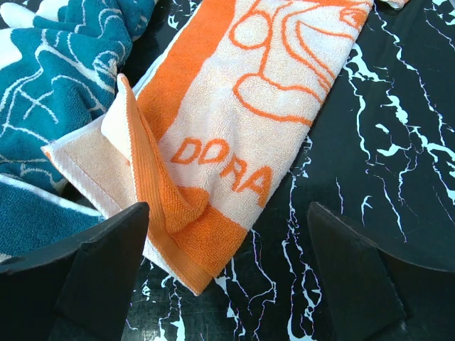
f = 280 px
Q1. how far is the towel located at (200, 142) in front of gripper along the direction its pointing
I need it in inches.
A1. 3.3 inches

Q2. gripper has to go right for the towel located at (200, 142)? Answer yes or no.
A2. No

